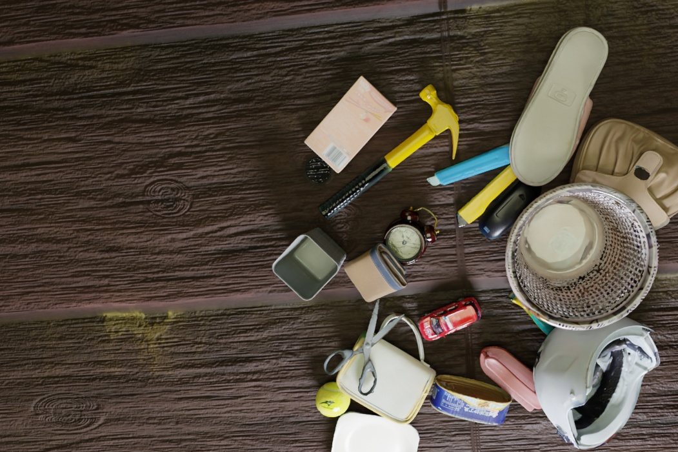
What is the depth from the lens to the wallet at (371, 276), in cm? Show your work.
Edge pixels: (355, 287), (398, 261)
True span across the line of sight: about 9.0 cm
Span in pixels = sqrt((398 - 355)^2 + (287 - 261)^2) = 50 px
Focal length: about 590 px
Distance = focal length * true span / span in pixels = 590 * 9.0 / 50 = 106.2 cm
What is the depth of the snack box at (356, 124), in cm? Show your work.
Edge pixels: (379, 91), (320, 158)
True span across the line of sight: about 15.9 cm
Span in pixels = sqrt((379 - 320)^2 + (158 - 91)^2) = 89 px
Distance = focal length * true span / span in pixels = 590 * 15.9 / 89 = 105.4 cm
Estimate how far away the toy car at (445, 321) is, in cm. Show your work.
Edge pixels: (420, 331), (479, 306)
True span across the line of sight: about 12.0 cm
Span in pixels = sqrt((479 - 420)^2 + (331 - 306)^2) = 64 px
Distance = focal length * true span / span in pixels = 590 * 12.0 / 64 = 110.6 cm
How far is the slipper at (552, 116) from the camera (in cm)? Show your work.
Edge pixels: (598, 31), (522, 182)
True span across the line of sight: about 28.7 cm
Span in pixels = sqrt((598 - 522)^2 + (182 - 31)^2) = 169 px
Distance = focal length * true span / span in pixels = 590 * 28.7 / 169 = 100.2 cm
